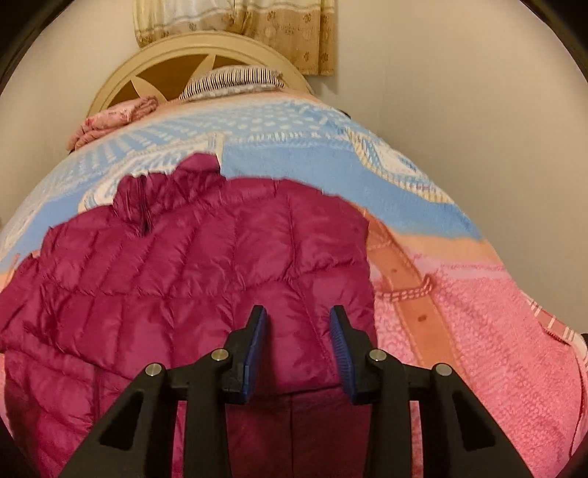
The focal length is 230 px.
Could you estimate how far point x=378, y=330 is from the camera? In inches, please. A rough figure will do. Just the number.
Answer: 6
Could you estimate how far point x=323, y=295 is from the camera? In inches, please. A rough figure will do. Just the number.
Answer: 6
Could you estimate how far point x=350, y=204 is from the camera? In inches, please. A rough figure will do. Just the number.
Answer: 8
